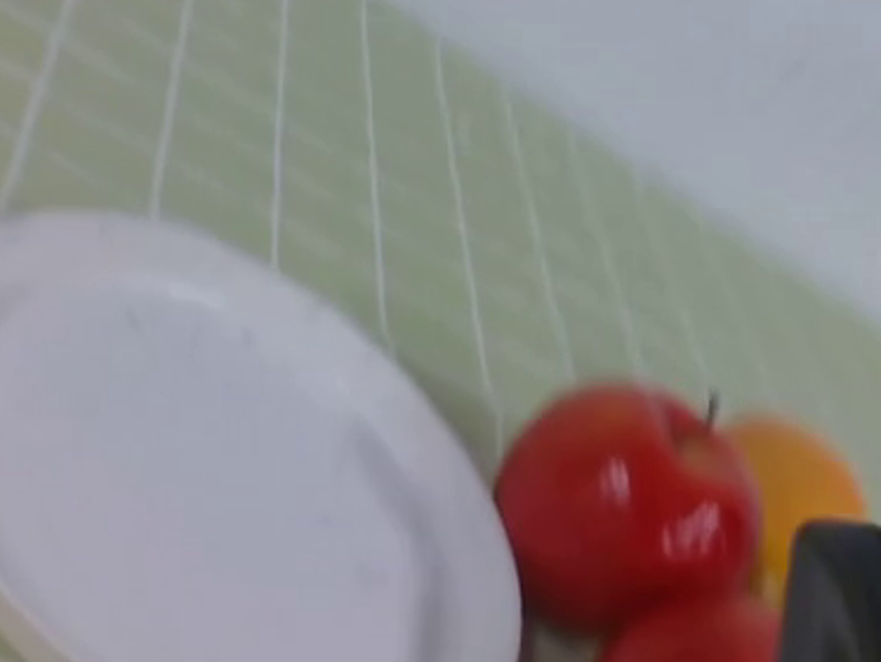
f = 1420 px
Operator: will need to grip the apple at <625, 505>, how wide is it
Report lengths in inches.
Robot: approx. 2.9 in
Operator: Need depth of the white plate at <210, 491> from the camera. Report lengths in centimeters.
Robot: approx. 38.2 cm
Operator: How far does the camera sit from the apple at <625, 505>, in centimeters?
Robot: approx. 40.0 cm
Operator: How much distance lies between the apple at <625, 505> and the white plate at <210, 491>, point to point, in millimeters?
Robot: approx. 116 mm
